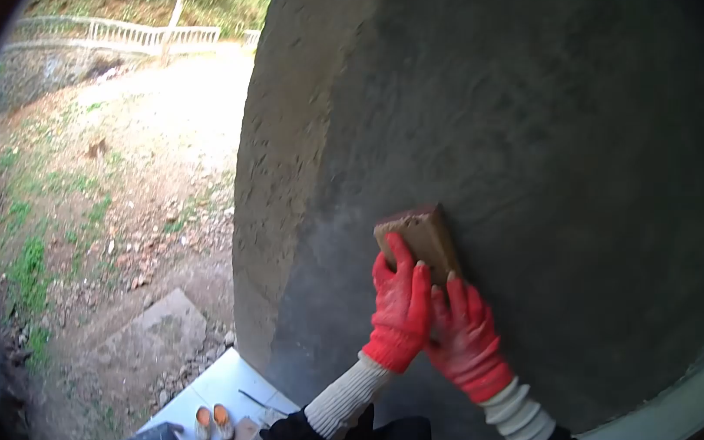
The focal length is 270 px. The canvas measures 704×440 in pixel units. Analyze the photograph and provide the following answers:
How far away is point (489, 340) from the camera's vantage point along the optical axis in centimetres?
29.3

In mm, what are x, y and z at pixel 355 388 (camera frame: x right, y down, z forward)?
(1, 201, 274)

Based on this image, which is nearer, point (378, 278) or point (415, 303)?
point (415, 303)

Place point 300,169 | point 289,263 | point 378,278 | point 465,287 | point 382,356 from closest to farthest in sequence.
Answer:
1. point 382,356
2. point 465,287
3. point 378,278
4. point 300,169
5. point 289,263

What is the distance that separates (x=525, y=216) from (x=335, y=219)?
30.0 cm

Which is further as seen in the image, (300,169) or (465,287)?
(300,169)

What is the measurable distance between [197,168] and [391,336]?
3391 mm

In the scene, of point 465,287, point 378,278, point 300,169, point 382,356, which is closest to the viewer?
point 382,356

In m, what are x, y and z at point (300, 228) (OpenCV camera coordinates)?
(-0.101, 0.017, 0.519)

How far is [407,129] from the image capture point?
1.044ft

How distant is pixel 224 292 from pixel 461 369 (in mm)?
2059

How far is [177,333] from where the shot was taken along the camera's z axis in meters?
1.444

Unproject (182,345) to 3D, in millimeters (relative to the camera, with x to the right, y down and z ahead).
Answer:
(-1176, 837, 1402)

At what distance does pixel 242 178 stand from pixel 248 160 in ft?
0.188

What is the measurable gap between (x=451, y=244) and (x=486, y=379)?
0.627 feet

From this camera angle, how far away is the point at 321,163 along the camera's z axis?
1.370 ft

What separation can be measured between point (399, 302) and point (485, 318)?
0.400 ft

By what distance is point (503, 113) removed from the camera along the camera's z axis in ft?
0.808

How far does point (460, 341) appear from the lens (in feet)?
0.976

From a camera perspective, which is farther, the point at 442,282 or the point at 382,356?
the point at 442,282

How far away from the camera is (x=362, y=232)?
1.420 feet

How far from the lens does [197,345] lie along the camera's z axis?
1451mm

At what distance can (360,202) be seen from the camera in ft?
1.342
